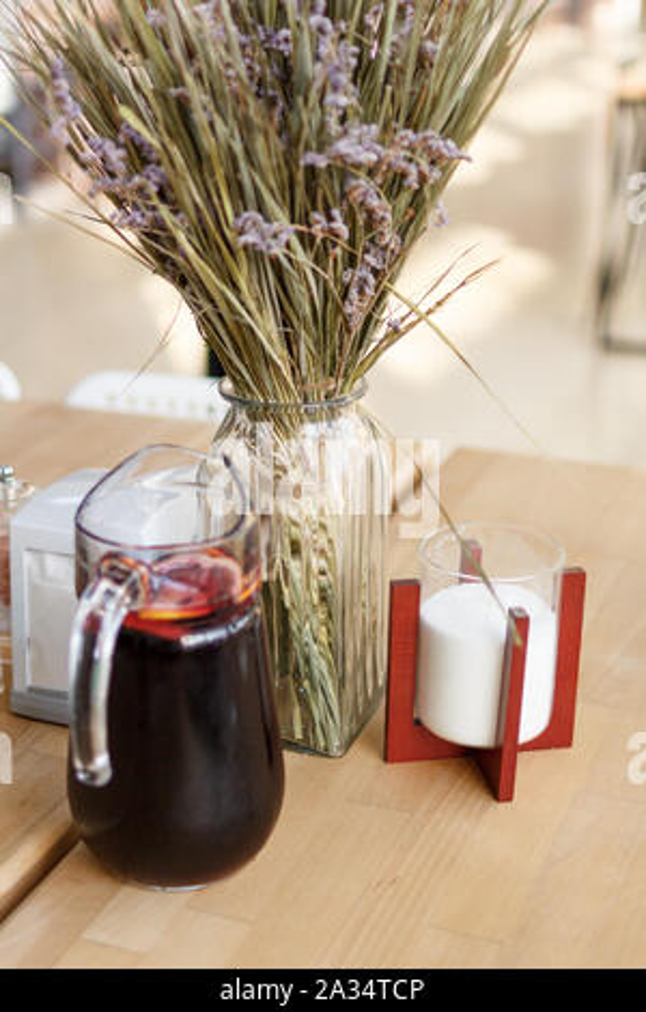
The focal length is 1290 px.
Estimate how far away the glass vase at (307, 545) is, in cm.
85.2
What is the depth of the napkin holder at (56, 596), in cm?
90.5
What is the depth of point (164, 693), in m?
0.71
